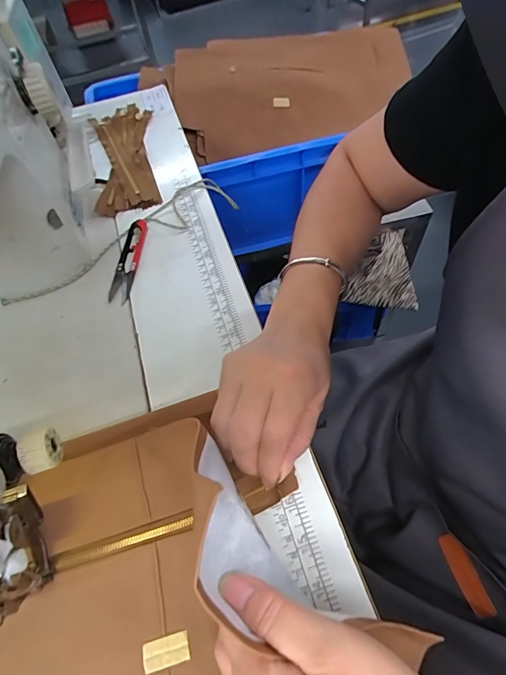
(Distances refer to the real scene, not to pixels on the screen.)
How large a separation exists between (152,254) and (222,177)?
0.26 m

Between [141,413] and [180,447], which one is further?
[141,413]

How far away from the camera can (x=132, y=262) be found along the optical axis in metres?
0.40

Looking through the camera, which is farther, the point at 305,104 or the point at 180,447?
the point at 305,104

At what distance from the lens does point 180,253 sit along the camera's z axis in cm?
40.4

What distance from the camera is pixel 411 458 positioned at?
1.347 ft

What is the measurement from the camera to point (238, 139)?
636mm

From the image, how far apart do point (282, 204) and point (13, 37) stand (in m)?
0.42

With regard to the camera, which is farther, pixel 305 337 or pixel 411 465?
pixel 411 465

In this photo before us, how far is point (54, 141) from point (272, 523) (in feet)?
1.38

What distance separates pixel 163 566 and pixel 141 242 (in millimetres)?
304

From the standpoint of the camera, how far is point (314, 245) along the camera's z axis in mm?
353

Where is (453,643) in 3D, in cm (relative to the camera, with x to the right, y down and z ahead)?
(17.9, 27.3, 34.4)

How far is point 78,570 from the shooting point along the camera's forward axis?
0.26m

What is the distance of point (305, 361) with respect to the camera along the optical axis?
0.25m

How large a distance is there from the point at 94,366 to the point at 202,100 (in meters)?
0.48

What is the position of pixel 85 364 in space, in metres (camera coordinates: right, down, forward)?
(-0.147, 0.024, 0.339)

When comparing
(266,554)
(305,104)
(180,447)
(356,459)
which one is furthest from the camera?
(305,104)

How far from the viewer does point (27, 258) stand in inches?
13.89

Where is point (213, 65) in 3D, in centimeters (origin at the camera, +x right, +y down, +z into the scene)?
(-6.6, -45.2, 64.1)

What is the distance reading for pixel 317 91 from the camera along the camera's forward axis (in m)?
0.67

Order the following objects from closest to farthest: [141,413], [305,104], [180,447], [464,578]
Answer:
[180,447]
[141,413]
[464,578]
[305,104]

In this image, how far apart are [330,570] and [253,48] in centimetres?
77.5
